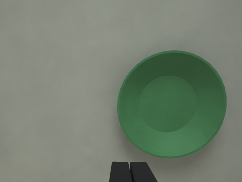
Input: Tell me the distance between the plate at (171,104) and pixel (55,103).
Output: About 6.7 in.
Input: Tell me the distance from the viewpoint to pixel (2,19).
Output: About 11.3 in.
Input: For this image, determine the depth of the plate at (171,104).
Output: About 12.1 in.
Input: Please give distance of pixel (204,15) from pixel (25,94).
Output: About 10.9 in.
